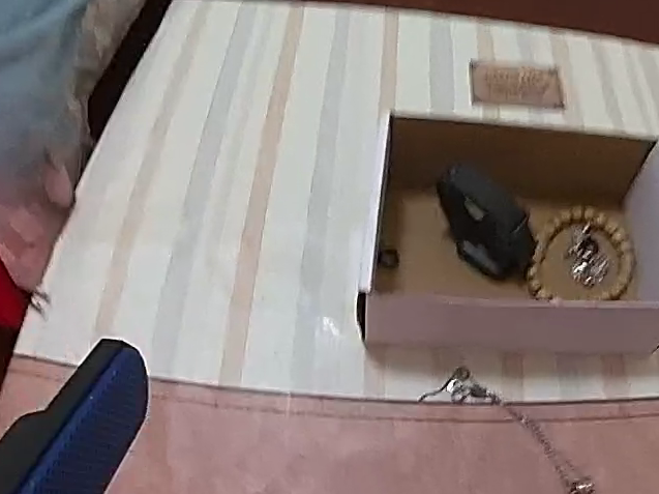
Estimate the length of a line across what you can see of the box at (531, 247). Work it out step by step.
Actual size: about 13.6 cm
Endpoints: (527, 351), (537, 125)
Apparent size = sqrt((537 - 527)^2 + (351 - 125)^2) = 226 px
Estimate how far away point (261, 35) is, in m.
0.520
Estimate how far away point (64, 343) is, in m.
0.341
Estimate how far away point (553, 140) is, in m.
0.388
